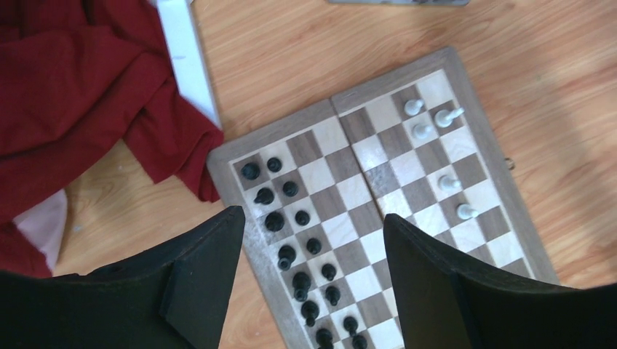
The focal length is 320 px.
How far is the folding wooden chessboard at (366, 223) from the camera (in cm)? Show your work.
Physical size ~ 28.7 cm
Edges: (255, 272), (504, 163)
Apparent size = sqrt((504 - 255)**2 + (272 - 163)**2) = 272 px
Distance = focal length * physical size / apparent size = 320 * 28.7 / 272 = 33.8 cm
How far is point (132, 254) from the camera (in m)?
0.35
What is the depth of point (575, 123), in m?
0.36
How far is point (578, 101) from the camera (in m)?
0.36
